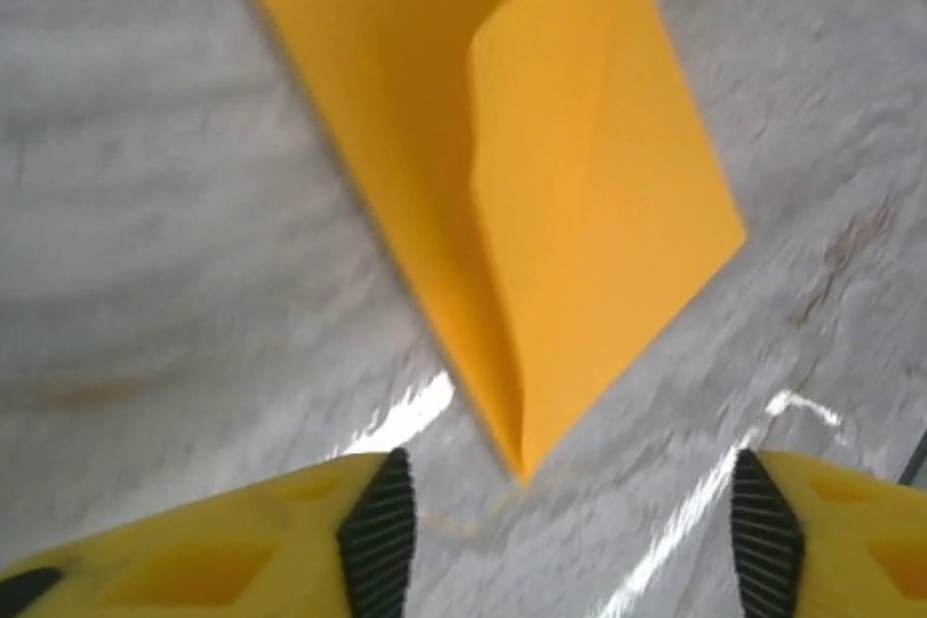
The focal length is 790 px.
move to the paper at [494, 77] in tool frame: Left: 0.016 m; up: 0.024 m; forward: 0.089 m.
